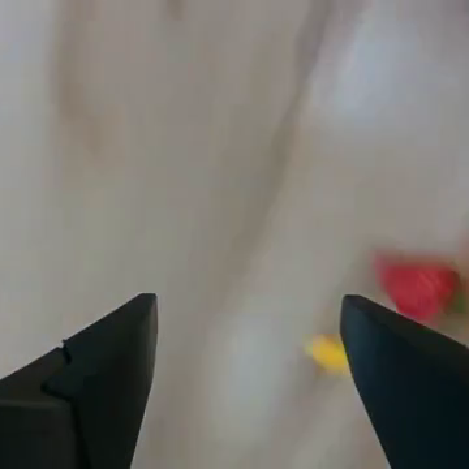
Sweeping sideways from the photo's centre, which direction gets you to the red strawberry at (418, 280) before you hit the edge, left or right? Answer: right
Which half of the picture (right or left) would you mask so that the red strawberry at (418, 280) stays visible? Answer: left
